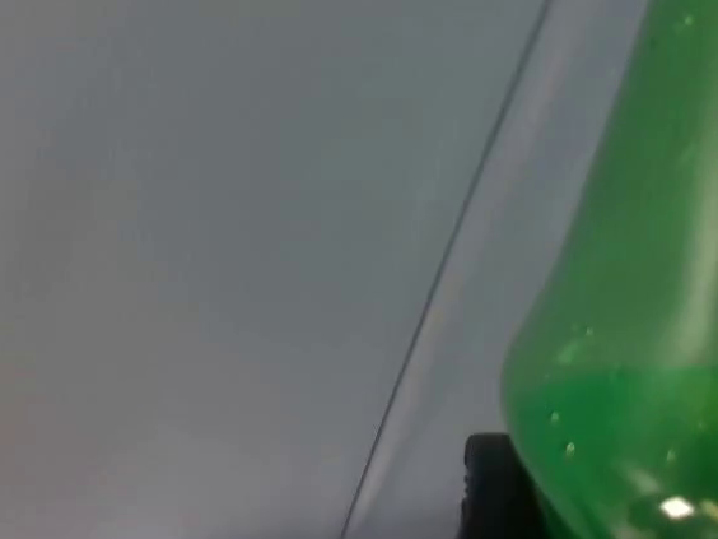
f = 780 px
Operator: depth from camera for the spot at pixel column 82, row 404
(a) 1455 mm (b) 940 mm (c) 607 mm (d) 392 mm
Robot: d
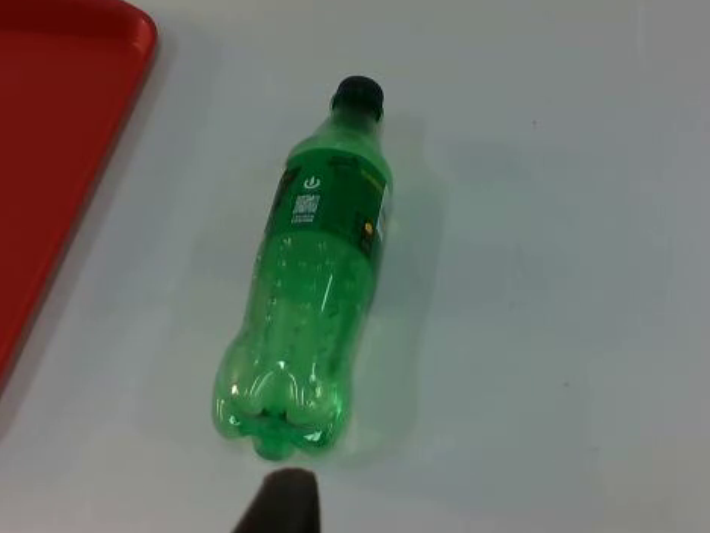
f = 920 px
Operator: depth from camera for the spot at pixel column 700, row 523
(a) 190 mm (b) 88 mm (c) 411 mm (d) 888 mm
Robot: c
